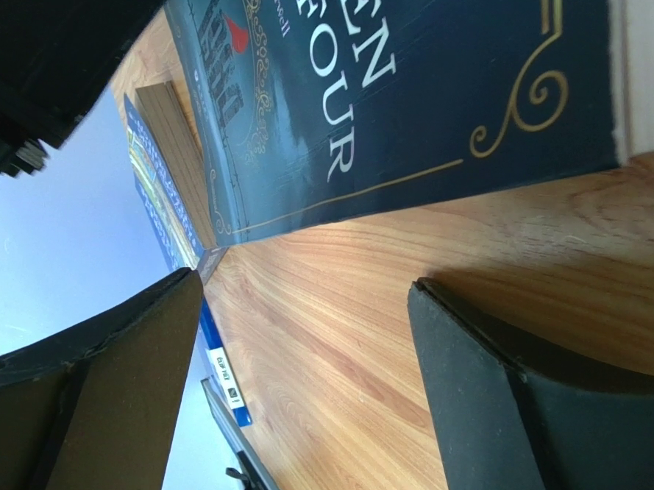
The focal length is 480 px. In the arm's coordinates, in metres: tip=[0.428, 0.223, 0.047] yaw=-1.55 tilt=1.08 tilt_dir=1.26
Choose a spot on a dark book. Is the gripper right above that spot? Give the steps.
Dark book: at (404, 87)
Spot straight below the gripper: (388, 253)
Error right in the picture ≈ 0.031 m
Error up in the picture ≈ 0.070 m
Picture right, in the arm's axes = (cos(yaw), sin(yaw)) = (cos(-1.55), sin(-1.55)) = (0.021, -1.000)
Picture up, in the arm's axes = (-sin(yaw), cos(yaw)) = (1.000, 0.021)
Move = error right × picture right + error up × picture up = 0.031 × (0.021, -1.000) + 0.070 × (1.000, 0.021) = (0.071, -0.030) m
Goal = tip + move = (0.428, 0.223) + (0.071, -0.030) = (0.499, 0.193) m
Distance to move = √(0.071² + (-0.030)²) = 0.077 m
Lined up (within 0.02 m)? 0.077 ≥ 0.02, so no
